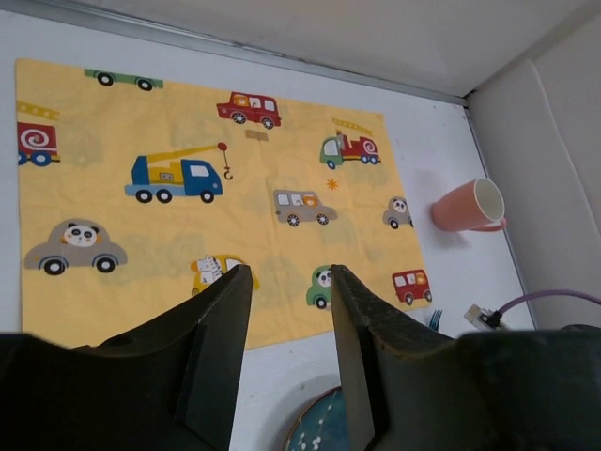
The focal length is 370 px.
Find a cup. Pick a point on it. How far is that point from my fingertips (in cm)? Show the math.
Where the fingertips would meet: pixel (288, 270), depth ≈ 14.9 cm
Cup: pixel (470, 206), depth ≈ 61.8 cm
Ahead = object depth - fingertip depth = 61.8 - 14.9 = 46.9 cm
Right of the fingertips ≈ 28.8 cm
Down from the fingertips ≈ -5.8 cm
Straight-line distance = sqrt(ahead^2 + right^2 + down^2) = sqrt(46.9^2 + 28.8^2 + (-5.8)^2) = 55.3 cm
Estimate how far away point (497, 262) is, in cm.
76.1
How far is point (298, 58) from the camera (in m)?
0.640
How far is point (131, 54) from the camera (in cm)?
48.2
